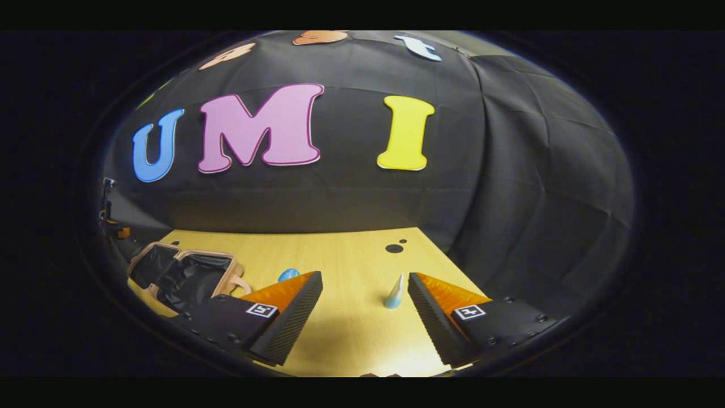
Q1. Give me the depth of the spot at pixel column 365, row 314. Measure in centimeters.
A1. Roughly 30 cm

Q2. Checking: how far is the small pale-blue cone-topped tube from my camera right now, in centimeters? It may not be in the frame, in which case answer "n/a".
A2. Roughly 30 cm

